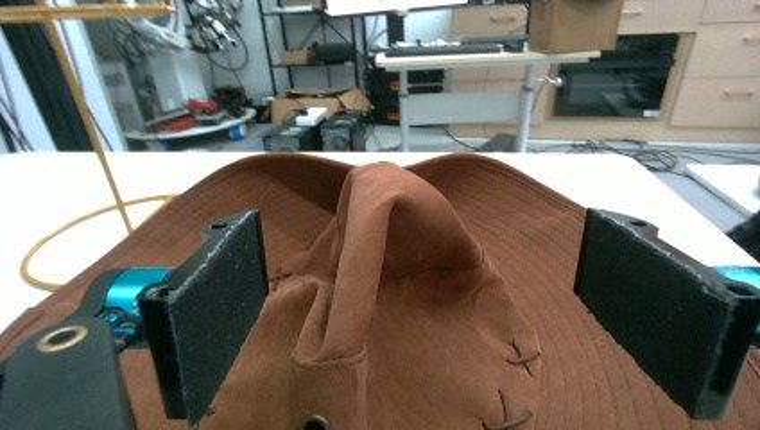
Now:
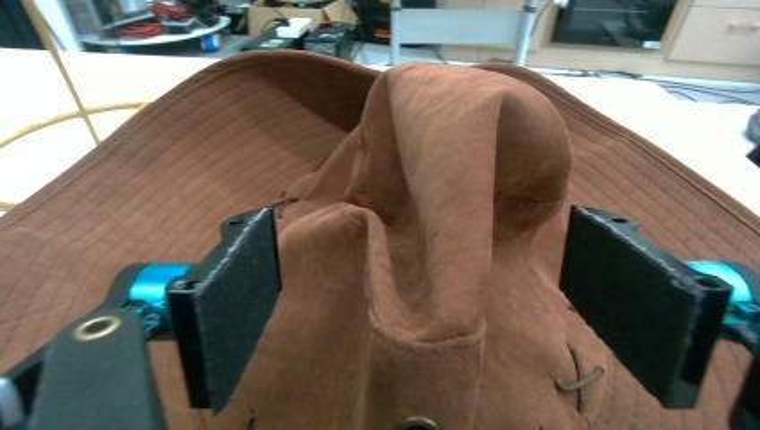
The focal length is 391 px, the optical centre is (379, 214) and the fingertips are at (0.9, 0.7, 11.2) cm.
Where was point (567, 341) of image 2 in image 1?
[499, 388]
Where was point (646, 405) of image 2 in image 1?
out of view
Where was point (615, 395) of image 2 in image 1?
out of view
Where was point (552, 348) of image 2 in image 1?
[482, 393]
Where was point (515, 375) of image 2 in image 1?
[444, 415]
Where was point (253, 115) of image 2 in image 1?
[257, 205]
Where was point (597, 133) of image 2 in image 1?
[551, 207]
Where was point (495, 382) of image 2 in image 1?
[424, 419]
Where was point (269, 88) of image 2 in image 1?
[270, 182]
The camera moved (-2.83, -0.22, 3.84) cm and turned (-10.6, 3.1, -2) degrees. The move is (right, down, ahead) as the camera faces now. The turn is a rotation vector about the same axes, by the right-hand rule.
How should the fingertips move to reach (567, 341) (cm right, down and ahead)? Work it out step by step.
Match in image 1: (499, 388)
Lens distortion: small
Without the rotation = (499, 388) rotated by (10.6, -3.1, 2) degrees = (465, 309)
Disparity in x = 465 - 567 = -102 px
Pixels from centre = 465 - 379 = 86 px
Depth = (focal length × move right - pixels from centre × move ahead) / disparity = (391 × (-2.83) - 86 × 3.84) / (-102) = (-1106.53 - 330.24) / (-102) = -1436.77 / (-102) = 14.1 cm
Right of the camera = (x - centre x) × depth / focal length = (567 - 379) × 14.1 / 391 = 6.8 cm
Down from the camera = (y - centre y) × depth / focal length = (341 - 214) × 14.1 / 391 = 4.6 cm
Offset = (right, down, depth) - fingertips = (6.8, 4.6, 14.1) - (0.9, 0.7, 11.2) = (5.9, 3.9, 2.9) cm
Between the fingers? no
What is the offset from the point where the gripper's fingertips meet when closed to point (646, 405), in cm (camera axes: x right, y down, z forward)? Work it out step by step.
Match in image 1: out of view, so can't triangulate
Depth ≈ 13.8 cm
Right of the camera = (x - centre x) × depth / focal length = (646 - 379) × 13.8 / 391 = 9.4 cm
Down from the camera = (y - centre y) × depth / focal length = (405 - 214) × 13.8 / 391 = 6.7 cm
Offset = (right, down, depth) - fingertips = (9.4, 6.7, 13.8) - (0.9, 0.7, 11.2) = (8.5, 6.0, 2.6) cm
Between the fingers? no
